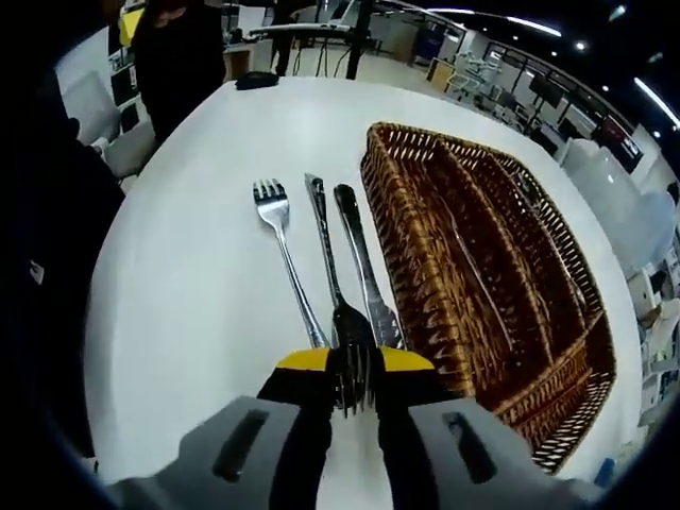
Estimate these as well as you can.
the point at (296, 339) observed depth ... 11.7 cm.
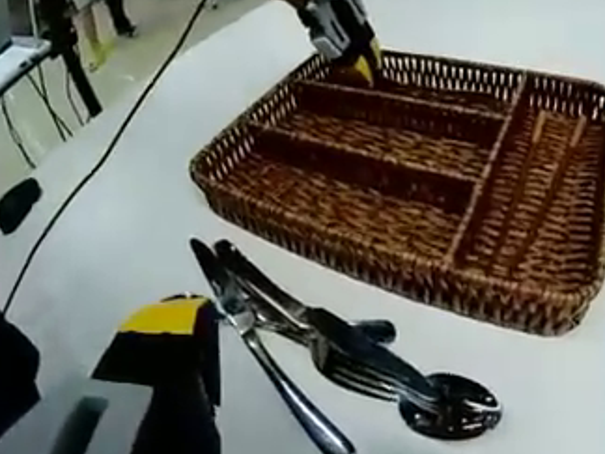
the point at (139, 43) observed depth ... 354.8 cm.
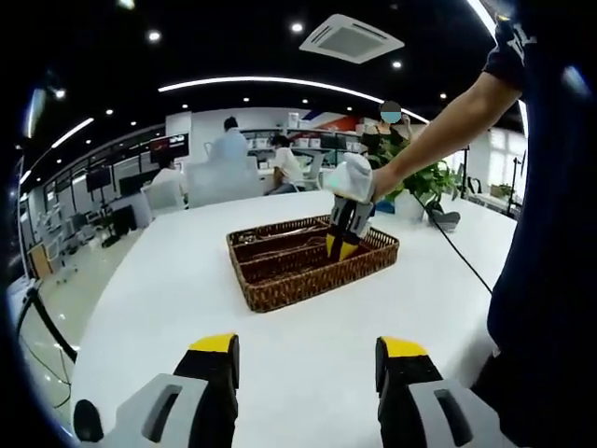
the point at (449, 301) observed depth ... 29.2 cm.
